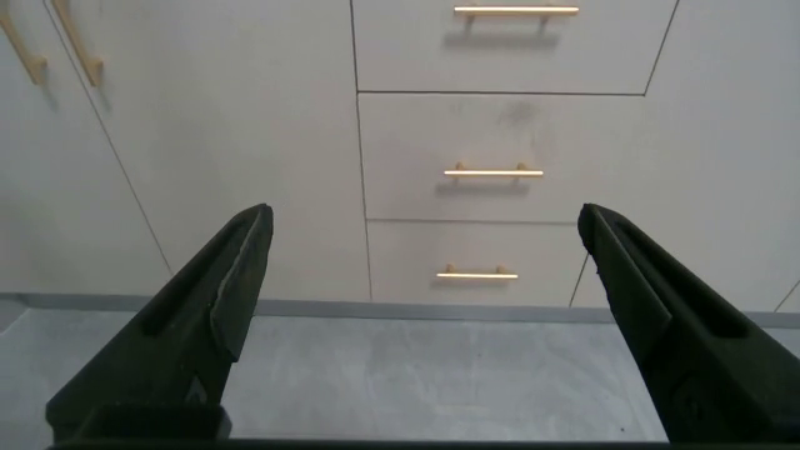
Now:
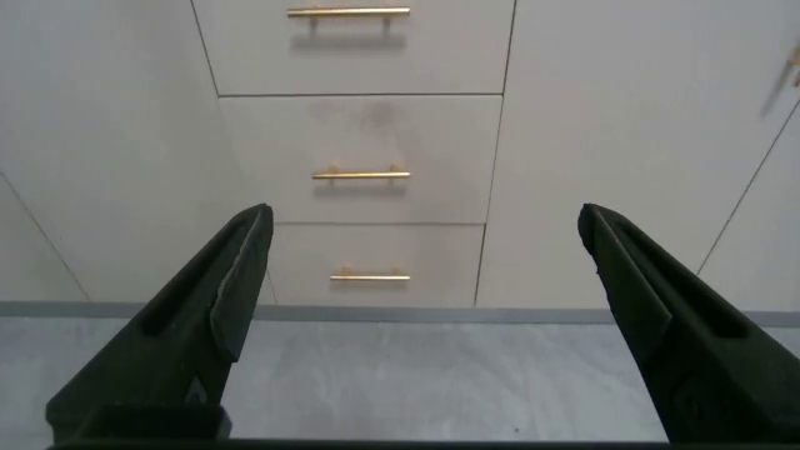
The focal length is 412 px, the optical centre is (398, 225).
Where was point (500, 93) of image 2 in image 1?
[642, 93]
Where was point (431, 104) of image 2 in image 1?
[572, 104]
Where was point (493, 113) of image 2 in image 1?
[632, 114]
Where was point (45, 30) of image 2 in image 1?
[196, 22]
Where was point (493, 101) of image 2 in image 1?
[633, 102]
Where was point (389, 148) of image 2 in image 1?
[520, 147]
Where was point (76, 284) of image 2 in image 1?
[165, 279]
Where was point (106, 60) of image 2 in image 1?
[251, 53]
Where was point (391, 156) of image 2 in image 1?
[521, 155]
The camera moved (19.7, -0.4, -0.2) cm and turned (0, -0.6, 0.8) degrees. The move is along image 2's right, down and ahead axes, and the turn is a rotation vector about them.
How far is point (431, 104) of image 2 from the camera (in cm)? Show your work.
Match in image 1: (572, 104)
Lens distortion: small
Corrected for the turn = (572, 104) rotated by (0, 0.6, -0.8) degrees = (575, 101)
Parallax in x = 575 - 431 = 144 px
Pixels from centre = 575 - 398 = 177 px
Depth = (focal length · move right - pixels from centre · move ahead) / parallax = (412 · 19.7 - 177 · (-0.2)) / 144 = (8116.4 - (-35.4)) / 144 = 8151.8 / 144 = 56.6 cm
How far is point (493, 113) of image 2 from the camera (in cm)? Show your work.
Match in image 1: (632, 114)
Lens distortion: small
Corrected for the turn = (632, 114) rotated by (0, 0.6, -0.8) degrees = (636, 110)
Parallax in x = 636 - 493 = 143 px
Pixels from centre = 636 - 398 = 238 px
Depth = (focal length · move right - pixels from centre · move ahead) / parallax = (412 · 19.7 - 238 · (-0.2)) / 143 = (8116.4 - (-47.6)) / 143 = 8164 / 143 = 57.1 cm
